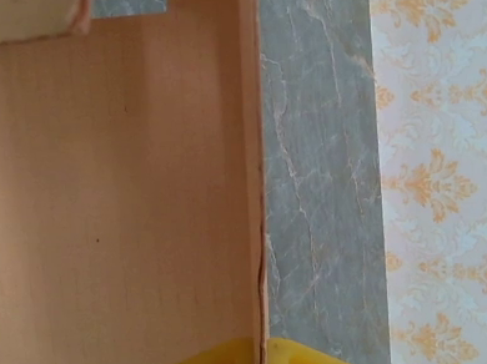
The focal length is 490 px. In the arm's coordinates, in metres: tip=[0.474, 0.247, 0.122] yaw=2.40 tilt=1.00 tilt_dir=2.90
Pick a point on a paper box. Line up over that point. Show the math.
Paper box: at (75, 208)
Where the gripper would land: (116, 316)
Error right in the image ≈ -0.007 m
Error up in the image ≈ 0.026 m
Image right, in the arm's axes = (cos(yaw), sin(yaw)) = (cos(2.40), sin(2.40)) = (-0.737, 0.675)
Image up, in the arm's axes = (-sin(yaw), cos(yaw)) = (-0.675, -0.737)
Move = error right × image right + error up × image up = -0.007 × (-0.737, 0.675) + 0.026 × (-0.675, -0.737) = (-0.012, -0.024) m
New position = tip + move = (0.474, 0.247) + (-0.012, -0.024) = (0.462, 0.223) m
Distance to move = √((-0.012)² + (-0.024)²) = 0.027 m
Lined up before the move (within 0.02 m)? 0.027 ≥ 0.02, so no
